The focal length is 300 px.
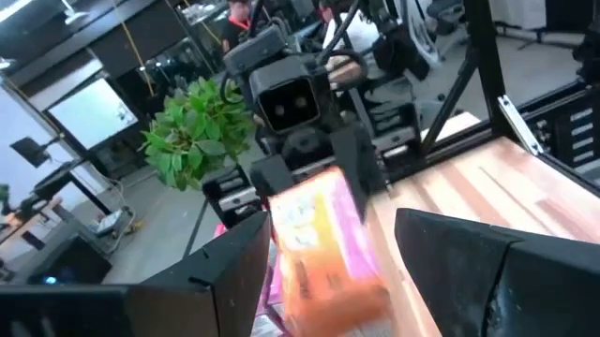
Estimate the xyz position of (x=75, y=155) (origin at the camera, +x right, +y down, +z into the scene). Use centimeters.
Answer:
(-296.7, -20.4, 392.0)

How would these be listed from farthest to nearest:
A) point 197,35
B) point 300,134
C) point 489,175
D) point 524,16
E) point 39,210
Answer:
point 197,35, point 39,210, point 524,16, point 489,175, point 300,134

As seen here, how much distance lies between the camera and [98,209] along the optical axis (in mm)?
3868

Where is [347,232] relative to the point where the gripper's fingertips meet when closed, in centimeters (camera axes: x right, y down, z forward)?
(0.9, 0.7, 2.1)

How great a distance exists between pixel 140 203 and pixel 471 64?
15.034 ft

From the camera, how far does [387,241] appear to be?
2.167ft

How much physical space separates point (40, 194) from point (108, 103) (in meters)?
1.269

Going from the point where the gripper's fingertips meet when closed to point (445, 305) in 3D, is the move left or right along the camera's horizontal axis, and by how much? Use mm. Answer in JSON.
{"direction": "right", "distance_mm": 26}

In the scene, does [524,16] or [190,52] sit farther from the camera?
[190,52]

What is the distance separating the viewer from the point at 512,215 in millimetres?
566

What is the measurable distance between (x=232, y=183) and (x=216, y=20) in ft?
12.359

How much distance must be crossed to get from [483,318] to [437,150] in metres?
0.796

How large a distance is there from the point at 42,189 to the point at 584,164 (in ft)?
13.700

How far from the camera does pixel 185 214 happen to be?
10.731ft

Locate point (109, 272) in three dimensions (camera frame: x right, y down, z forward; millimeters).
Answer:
(-1932, 1015, 3000)

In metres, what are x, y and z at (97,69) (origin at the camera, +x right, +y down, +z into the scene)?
(-2.589, -1.288, 3.797)

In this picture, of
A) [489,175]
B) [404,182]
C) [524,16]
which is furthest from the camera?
[524,16]

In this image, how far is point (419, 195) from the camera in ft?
2.385

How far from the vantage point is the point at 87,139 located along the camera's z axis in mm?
3846

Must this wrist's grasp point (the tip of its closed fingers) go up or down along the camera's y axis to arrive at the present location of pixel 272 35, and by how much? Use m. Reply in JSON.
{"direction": "up", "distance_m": 0.143}

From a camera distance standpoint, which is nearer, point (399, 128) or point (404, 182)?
point (399, 128)

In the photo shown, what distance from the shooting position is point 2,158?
3.492 meters

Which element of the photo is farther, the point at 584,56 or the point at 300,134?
the point at 584,56

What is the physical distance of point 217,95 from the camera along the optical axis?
57.6cm

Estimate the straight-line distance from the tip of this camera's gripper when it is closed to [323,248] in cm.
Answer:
2.1

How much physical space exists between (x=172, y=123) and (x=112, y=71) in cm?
407.2

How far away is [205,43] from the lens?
11.653 ft
